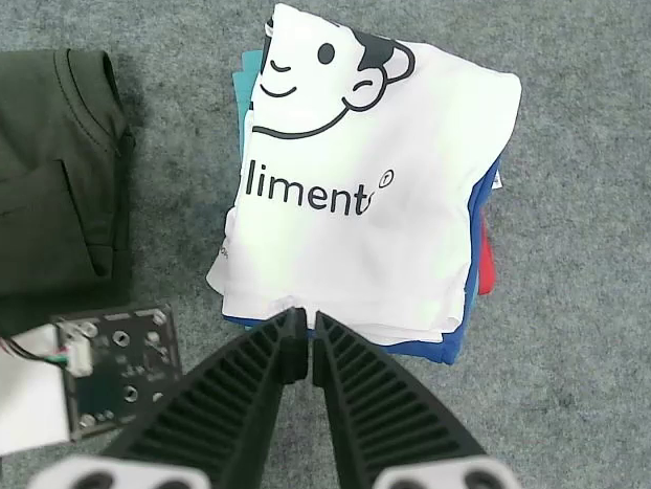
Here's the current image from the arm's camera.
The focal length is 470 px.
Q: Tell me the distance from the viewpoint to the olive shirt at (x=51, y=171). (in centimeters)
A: Approx. 27.2 cm.
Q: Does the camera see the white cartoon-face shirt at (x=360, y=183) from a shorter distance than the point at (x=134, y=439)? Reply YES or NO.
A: NO.
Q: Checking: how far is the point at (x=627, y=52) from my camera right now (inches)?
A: Approx. 15.7 in.
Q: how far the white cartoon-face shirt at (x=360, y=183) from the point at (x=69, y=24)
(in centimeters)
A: Approx. 21.3 cm.
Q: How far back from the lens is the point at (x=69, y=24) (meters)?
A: Approx. 0.300 m.
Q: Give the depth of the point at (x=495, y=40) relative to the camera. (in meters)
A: Approx. 0.369 m.
